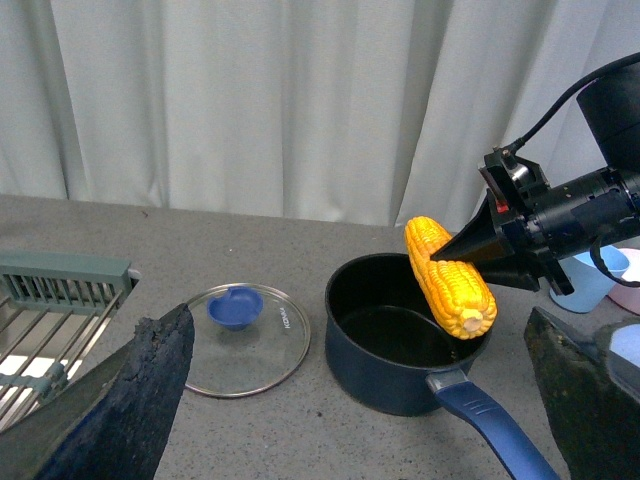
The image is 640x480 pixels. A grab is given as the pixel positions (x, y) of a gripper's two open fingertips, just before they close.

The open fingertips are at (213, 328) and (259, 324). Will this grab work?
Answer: No

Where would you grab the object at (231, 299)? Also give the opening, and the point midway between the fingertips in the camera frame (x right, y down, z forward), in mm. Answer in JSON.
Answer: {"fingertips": [[199, 328], [272, 321]], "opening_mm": 82, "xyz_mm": [-95, 91, 459]}

